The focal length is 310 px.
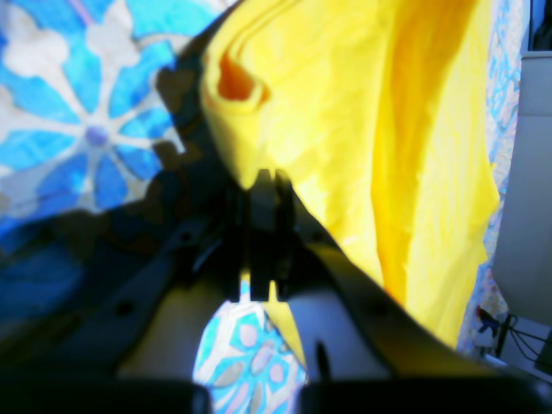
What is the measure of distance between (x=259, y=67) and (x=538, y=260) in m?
0.935

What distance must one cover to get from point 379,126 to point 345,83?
0.144 feet

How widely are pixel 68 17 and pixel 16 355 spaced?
0.080 metres

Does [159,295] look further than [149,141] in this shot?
No

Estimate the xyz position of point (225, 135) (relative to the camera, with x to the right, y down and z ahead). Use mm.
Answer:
(-16, -23, 99)

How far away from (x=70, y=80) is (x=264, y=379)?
14.0 centimetres

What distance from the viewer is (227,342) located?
0.124m

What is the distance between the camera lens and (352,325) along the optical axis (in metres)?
0.062

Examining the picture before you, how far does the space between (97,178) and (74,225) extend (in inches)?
0.52

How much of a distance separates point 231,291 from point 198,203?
0.031m

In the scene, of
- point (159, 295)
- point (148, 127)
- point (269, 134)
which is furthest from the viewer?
point (269, 134)

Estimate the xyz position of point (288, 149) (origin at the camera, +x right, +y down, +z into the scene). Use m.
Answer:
(0.005, -0.024, 0.129)

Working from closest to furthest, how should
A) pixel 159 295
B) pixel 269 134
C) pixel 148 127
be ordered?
pixel 159 295
pixel 148 127
pixel 269 134

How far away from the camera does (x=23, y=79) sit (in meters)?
0.065

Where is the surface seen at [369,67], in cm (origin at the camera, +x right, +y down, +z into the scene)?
(4.5, -6.8, 15.6)

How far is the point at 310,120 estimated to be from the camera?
13.5 centimetres

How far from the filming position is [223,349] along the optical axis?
123mm

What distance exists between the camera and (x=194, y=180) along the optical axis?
10.0cm

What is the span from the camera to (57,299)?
76 millimetres

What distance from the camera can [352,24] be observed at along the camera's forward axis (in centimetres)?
14.3

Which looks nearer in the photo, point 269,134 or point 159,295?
point 159,295

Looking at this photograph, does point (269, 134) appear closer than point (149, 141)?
No

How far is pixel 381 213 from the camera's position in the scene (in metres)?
0.197
